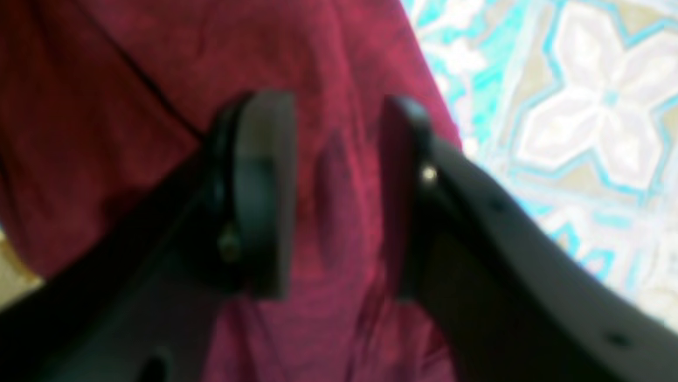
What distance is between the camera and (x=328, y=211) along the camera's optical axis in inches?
5.62

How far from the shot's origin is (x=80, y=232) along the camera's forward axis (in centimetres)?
13.2

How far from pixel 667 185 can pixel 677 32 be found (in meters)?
0.063

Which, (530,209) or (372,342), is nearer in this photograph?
(372,342)

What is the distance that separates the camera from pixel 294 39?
134 mm

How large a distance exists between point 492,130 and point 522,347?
12.7 cm

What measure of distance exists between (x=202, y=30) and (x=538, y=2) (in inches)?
4.85

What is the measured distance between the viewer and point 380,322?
0.152 m

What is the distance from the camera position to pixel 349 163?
0.466ft

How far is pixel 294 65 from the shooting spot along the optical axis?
13.6 centimetres

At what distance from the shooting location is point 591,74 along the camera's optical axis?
18.5 centimetres

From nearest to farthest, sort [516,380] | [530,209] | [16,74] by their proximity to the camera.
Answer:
[516,380] → [16,74] → [530,209]

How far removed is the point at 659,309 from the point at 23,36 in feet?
0.839

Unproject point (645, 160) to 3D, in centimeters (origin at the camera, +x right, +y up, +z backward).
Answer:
(12.5, 1.3, -19.8)

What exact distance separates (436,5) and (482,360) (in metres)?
0.128

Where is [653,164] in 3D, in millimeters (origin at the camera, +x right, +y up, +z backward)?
(129, 11, -199)

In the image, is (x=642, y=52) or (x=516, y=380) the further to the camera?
(x=642, y=52)

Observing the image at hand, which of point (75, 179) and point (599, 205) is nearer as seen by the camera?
point (75, 179)

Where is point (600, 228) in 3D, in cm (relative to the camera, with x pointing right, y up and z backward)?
(10.6, -1.5, -19.8)

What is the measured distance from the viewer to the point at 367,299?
0.149 meters

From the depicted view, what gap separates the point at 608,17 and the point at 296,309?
16.0 cm

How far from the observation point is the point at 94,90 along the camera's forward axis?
4.98 inches

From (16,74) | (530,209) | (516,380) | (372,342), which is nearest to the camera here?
(516,380)
